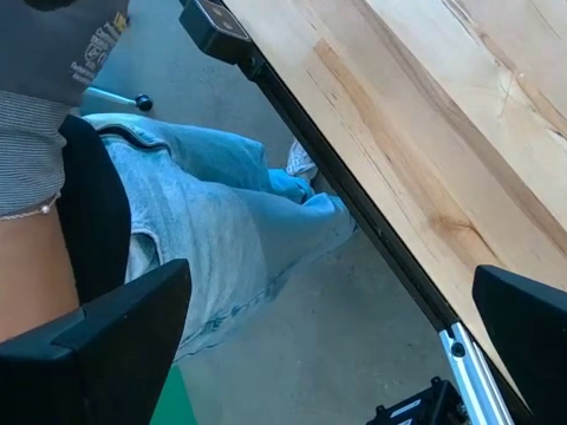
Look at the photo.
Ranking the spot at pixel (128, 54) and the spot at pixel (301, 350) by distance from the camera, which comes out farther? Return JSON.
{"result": "spot at pixel (128, 54)"}
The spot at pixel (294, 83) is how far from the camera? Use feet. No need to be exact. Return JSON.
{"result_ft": 1}
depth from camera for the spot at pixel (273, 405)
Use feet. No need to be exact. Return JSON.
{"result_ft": 5}
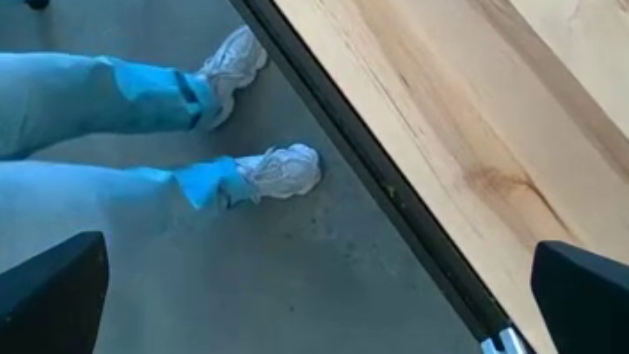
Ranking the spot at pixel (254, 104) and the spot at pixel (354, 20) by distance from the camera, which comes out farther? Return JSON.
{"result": "spot at pixel (254, 104)"}
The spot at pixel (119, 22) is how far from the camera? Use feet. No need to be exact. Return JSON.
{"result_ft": 5}
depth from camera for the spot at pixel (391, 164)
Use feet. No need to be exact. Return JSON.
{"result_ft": 1}
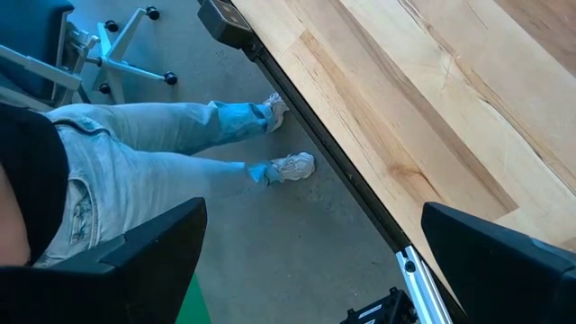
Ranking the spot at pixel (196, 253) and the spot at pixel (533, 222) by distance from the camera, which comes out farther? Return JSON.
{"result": "spot at pixel (533, 222)"}
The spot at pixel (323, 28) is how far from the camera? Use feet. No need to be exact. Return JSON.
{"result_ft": 1}
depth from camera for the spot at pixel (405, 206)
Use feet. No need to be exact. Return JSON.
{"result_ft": 1}
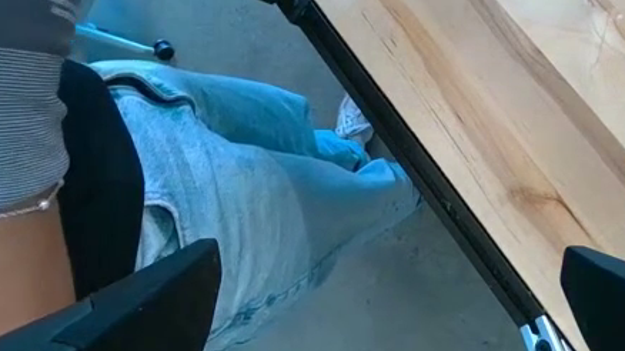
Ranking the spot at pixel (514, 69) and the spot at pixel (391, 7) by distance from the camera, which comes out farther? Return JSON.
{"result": "spot at pixel (391, 7)"}
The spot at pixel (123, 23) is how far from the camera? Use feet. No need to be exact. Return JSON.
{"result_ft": 6}
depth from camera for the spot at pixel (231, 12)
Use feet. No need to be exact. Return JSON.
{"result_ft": 5}
